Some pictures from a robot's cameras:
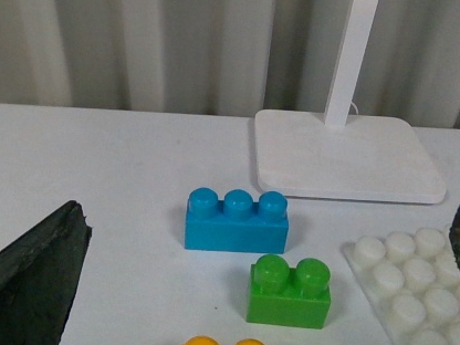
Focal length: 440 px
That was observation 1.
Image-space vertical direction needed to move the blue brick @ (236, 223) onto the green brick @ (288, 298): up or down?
Down
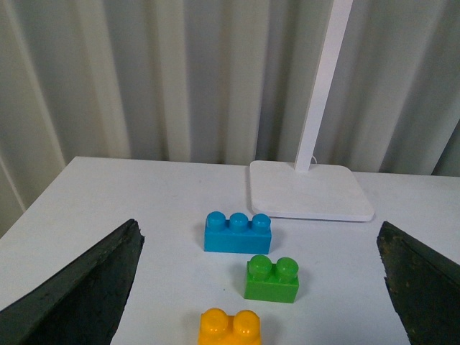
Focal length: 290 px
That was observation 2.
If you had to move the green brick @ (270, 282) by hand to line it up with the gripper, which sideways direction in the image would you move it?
Left
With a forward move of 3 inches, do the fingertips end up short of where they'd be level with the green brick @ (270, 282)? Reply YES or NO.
YES
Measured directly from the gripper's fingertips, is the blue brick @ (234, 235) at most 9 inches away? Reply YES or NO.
NO
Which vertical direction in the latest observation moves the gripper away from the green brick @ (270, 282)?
Up
